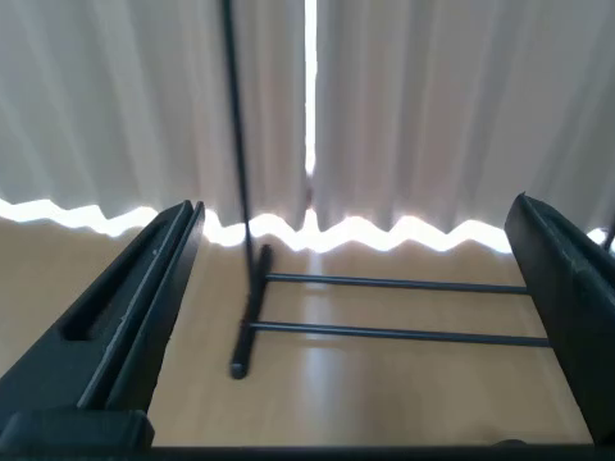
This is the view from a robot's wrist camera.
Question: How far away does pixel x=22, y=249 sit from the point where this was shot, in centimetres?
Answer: 119

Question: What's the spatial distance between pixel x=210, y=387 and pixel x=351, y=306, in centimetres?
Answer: 36

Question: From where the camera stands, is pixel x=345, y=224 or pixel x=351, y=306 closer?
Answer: pixel x=351, y=306

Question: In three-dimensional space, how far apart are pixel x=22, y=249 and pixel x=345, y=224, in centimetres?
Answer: 91

